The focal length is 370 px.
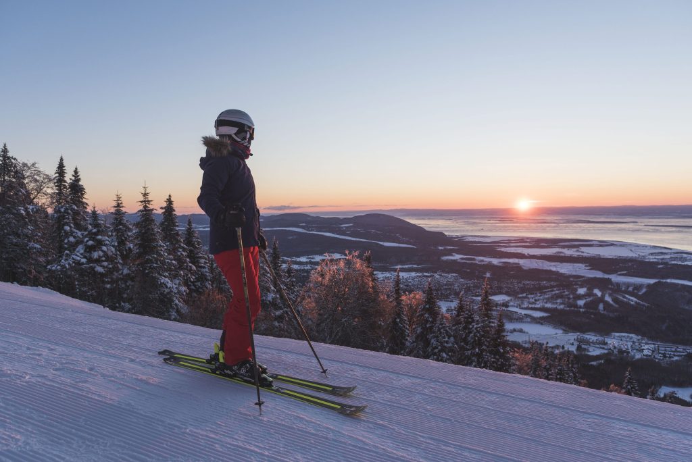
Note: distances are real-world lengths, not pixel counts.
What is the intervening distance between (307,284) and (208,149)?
98.1ft

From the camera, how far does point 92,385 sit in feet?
9.55

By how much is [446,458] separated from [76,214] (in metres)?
33.8

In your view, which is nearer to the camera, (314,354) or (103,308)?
(314,354)

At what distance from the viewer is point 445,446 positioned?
2475 mm

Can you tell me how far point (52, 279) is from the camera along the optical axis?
26016 mm

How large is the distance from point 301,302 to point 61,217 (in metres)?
19.3

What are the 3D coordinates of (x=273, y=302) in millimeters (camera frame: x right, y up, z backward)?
(-6164, -6049, -31281)

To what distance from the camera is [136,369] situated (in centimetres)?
340

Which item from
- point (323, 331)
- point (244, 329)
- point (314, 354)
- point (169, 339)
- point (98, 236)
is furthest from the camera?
point (323, 331)

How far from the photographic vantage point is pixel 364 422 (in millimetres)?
2719

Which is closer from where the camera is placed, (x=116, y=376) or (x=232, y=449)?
(x=232, y=449)

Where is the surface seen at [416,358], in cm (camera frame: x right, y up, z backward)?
(92, -167, -481)

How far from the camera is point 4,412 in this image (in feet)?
7.62

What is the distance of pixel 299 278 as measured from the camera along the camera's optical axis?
78.3 metres

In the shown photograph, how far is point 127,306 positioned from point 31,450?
87.2ft

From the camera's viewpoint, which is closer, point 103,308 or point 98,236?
point 103,308

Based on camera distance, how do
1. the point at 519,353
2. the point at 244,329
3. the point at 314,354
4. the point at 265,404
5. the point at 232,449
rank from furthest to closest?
the point at 519,353, the point at 314,354, the point at 244,329, the point at 265,404, the point at 232,449

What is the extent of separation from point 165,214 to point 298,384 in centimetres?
2913

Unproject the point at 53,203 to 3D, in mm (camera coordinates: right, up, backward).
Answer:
(-25292, 2363, -31828)

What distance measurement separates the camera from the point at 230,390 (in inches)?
122

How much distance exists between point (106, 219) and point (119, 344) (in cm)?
2730

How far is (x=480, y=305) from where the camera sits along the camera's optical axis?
95.5 feet
